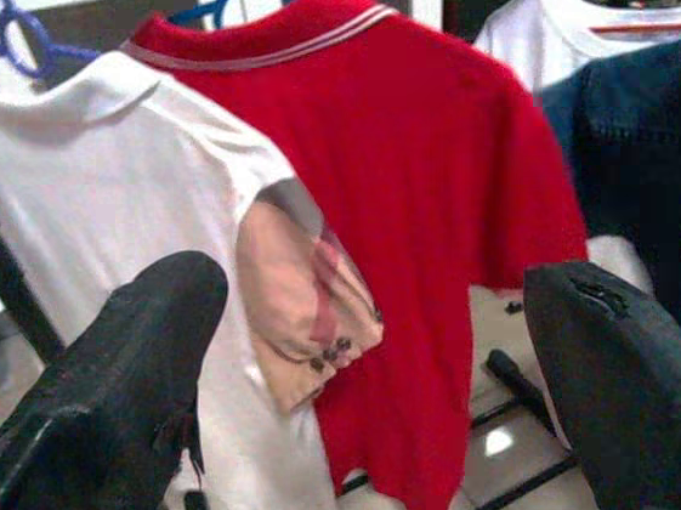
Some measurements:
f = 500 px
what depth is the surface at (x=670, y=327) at approximately 0.071 m
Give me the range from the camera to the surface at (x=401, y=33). approximately 0.309 m
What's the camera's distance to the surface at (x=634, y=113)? approximately 0.361 m
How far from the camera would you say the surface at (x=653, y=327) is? approximately 0.071 m
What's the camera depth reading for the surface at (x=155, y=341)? approximately 0.071 m
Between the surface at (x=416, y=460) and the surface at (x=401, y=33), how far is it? approximately 0.485 m
